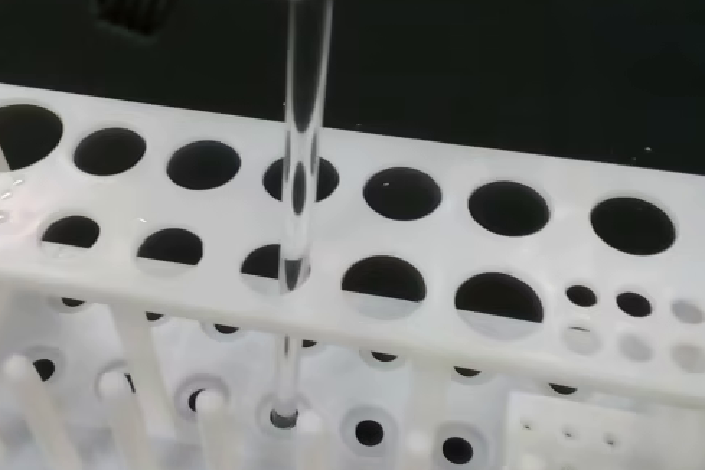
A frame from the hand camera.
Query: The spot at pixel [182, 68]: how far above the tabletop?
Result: It's 0.0cm up.
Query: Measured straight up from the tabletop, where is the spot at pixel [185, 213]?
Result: It's 8.8cm up.
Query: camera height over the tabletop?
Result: It's 27.0cm up.
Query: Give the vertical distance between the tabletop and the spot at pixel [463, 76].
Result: Its height is 0.0cm.
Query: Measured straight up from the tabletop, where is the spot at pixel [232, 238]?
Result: Its height is 8.8cm.
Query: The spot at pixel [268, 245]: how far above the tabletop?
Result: It's 8.8cm up.
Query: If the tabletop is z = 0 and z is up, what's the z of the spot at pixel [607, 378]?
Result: Its height is 8.8cm.
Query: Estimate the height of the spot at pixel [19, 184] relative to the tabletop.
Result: Its height is 8.8cm.
